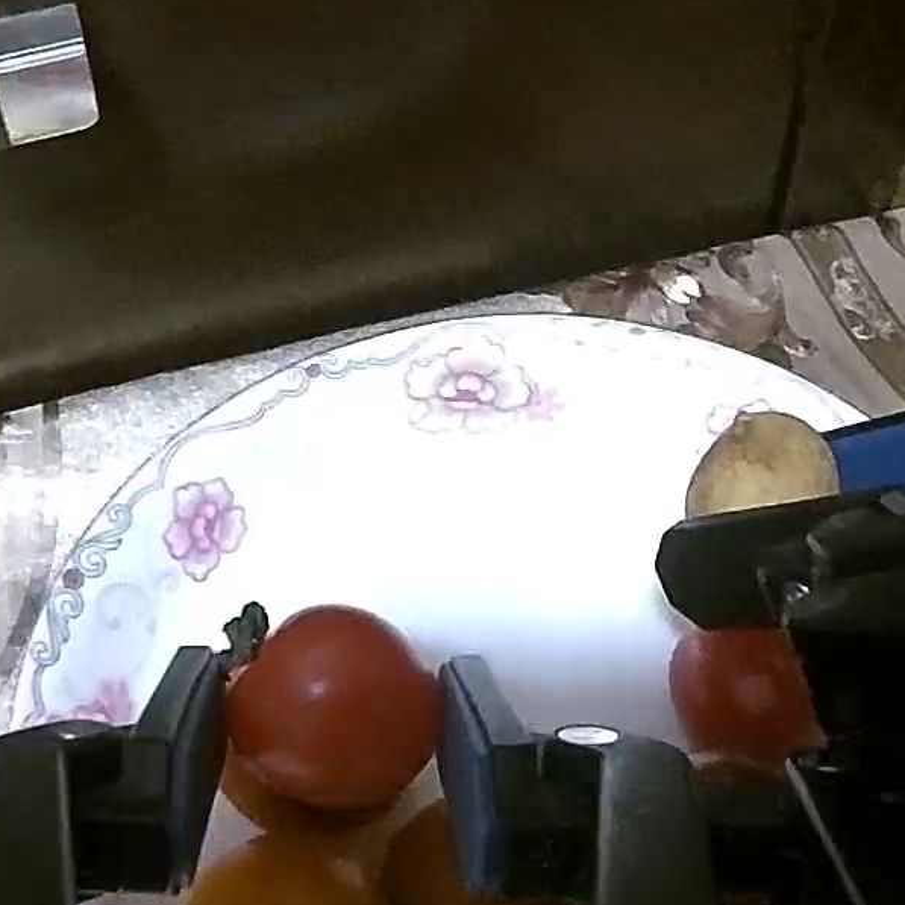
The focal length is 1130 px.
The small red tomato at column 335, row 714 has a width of 0.026 m.
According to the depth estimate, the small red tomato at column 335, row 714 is 0.134 m from the camera.
